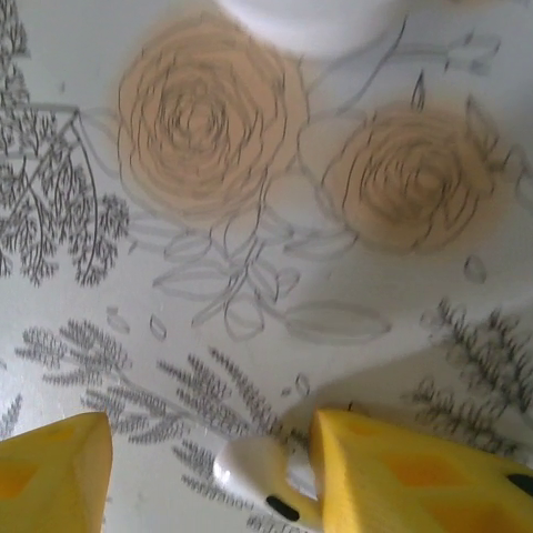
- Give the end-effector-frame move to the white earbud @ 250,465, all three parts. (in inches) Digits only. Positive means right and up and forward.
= [+0.3, -0.3, -0.1]
